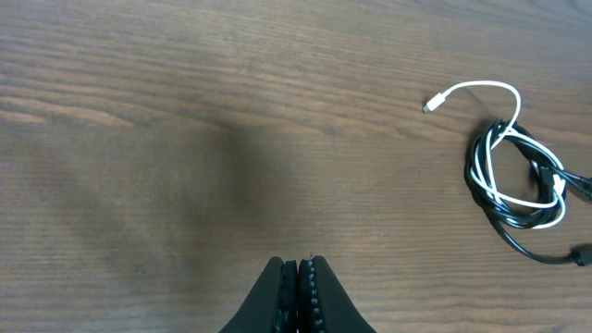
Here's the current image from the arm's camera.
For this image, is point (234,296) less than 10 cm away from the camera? no
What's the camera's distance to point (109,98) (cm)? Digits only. 24.4
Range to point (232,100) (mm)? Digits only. 270
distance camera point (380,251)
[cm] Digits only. 24.8
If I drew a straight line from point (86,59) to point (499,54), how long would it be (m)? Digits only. 0.464
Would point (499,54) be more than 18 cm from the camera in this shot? yes
